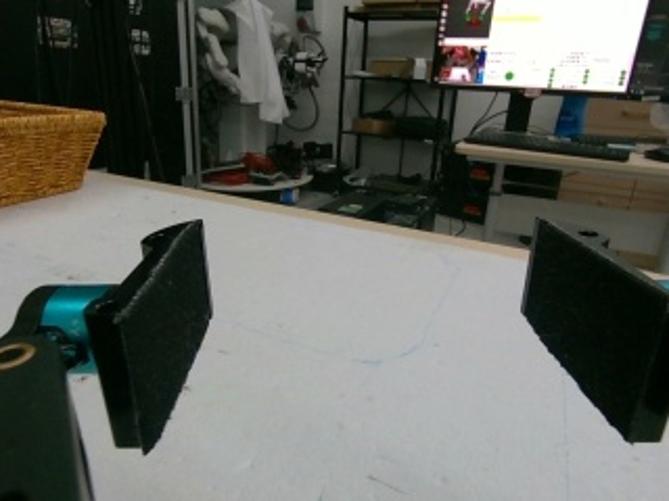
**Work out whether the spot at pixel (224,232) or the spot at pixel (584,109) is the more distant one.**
the spot at pixel (584,109)

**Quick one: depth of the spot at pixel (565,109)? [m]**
about 1.55m

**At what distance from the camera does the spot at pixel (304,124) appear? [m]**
about 3.24m

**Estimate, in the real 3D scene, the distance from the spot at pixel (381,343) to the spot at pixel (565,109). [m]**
about 1.60m

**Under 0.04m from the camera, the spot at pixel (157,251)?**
no

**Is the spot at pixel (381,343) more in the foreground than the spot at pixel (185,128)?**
yes

